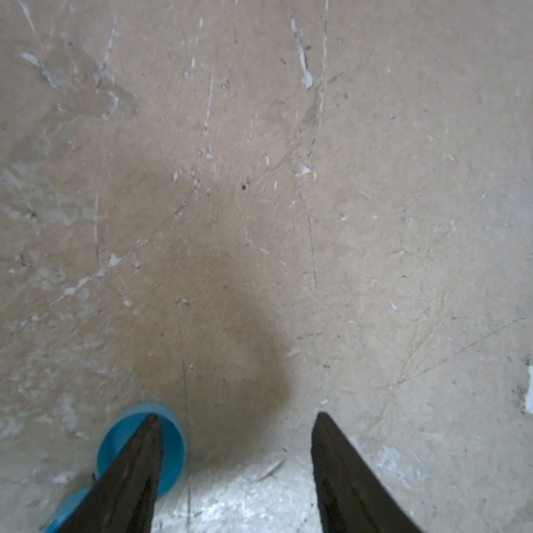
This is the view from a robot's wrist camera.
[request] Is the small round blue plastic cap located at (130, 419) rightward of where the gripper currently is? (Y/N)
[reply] N
